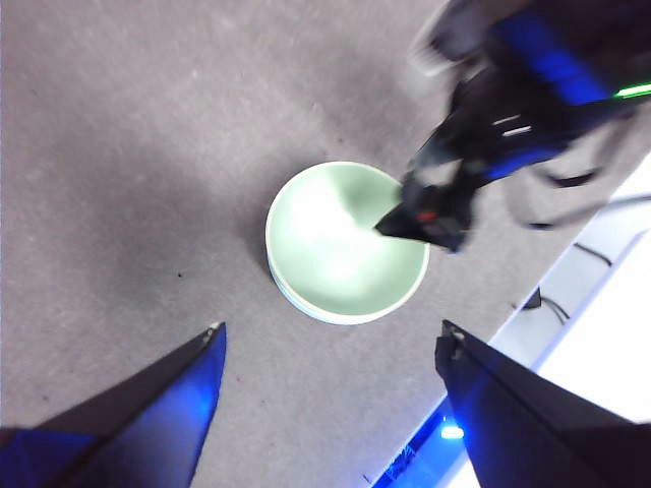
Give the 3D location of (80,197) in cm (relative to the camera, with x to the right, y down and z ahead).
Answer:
(-24.1, -4.5, 44.4)

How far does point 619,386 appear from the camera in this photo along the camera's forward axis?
0.46 meters

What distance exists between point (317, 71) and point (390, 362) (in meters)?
0.33

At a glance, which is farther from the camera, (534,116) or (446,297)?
(446,297)

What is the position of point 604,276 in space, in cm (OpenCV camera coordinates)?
(29.8, 3.4, 51.0)

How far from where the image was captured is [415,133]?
52.4 centimetres

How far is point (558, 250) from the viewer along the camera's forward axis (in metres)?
0.51

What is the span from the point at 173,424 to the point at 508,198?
494 millimetres

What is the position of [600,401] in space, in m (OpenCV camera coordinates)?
(0.259, 0.152, 0.450)

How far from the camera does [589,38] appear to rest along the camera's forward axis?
0.20 metres

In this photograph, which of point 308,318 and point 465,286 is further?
point 465,286

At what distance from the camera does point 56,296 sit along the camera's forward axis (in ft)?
1.36

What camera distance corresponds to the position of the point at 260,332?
431 mm

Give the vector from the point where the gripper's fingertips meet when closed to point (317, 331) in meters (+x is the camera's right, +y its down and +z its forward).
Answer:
(-0.014, 0.056, 0.304)

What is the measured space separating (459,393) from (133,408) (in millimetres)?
69

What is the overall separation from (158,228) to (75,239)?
0.07m

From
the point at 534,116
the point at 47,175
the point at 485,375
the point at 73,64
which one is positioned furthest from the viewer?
the point at 73,64

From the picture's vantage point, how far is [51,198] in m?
0.44

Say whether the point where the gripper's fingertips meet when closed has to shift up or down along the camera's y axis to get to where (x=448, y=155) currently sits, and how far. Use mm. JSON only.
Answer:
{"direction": "up", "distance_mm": 88}

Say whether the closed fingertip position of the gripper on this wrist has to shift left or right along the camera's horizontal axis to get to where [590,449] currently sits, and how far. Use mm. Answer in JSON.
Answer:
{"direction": "right", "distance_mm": 30}

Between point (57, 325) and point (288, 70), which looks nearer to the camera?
point (57, 325)

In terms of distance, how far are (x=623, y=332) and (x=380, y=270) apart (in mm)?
261

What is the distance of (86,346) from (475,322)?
36.4cm

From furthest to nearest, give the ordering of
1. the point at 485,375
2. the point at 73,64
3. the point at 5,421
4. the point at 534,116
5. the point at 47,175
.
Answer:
the point at 73,64, the point at 47,175, the point at 5,421, the point at 534,116, the point at 485,375

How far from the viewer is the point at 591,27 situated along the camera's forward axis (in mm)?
199

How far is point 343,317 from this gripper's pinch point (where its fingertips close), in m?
0.28

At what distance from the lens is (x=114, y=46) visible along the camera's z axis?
19.71 inches
